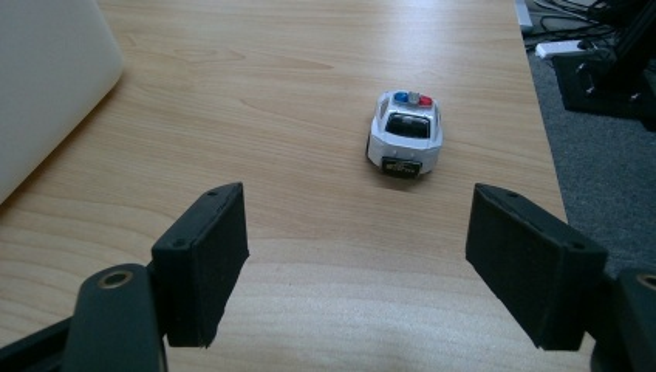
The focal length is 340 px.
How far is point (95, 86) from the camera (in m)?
0.224
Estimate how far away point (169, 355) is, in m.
0.142
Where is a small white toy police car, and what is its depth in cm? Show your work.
Pixel: (404, 143)
Edge pixels: (396, 176), (417, 93)
Span in pixels = √((417 - 396)² + (176 - 93)²) = 86 px
Physical span ≈ 4.6 cm
Distance = focal length · physical span / span in pixels = 340 · 4.6 / 86 = 18.2 cm
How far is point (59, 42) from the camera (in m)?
0.193
